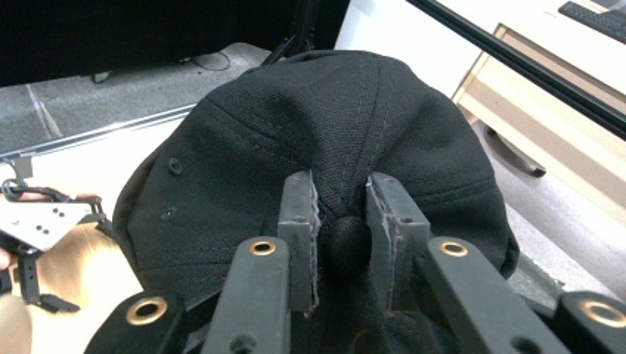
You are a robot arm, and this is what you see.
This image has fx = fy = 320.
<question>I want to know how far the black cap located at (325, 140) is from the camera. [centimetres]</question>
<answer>The camera is 12.8 cm from the black cap located at (325, 140).</answer>
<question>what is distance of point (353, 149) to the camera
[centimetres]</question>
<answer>It's about 13.1 cm away.</answer>
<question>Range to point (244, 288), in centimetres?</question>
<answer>I'd estimate 6.2 cm.</answer>
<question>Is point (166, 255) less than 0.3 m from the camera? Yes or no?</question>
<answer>Yes</answer>
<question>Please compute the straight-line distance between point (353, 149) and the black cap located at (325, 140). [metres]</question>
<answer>~0.012 m</answer>
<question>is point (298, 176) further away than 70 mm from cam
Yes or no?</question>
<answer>Yes</answer>
